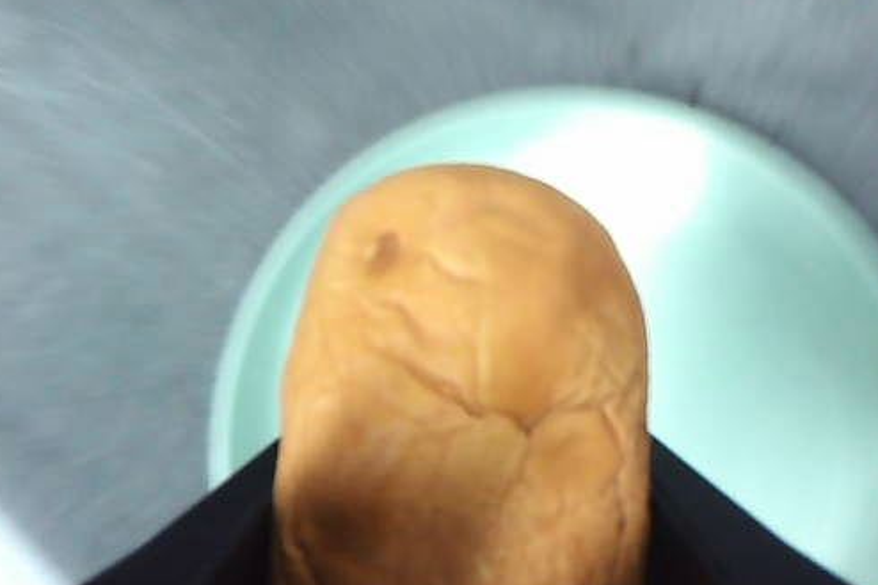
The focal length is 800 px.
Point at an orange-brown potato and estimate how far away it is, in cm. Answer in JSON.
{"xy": [461, 500], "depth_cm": 9.2}
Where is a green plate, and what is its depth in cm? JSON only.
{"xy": [800, 390], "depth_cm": 22.8}
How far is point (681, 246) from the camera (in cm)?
23.9
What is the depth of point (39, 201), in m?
0.291
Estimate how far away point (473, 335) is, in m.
0.097
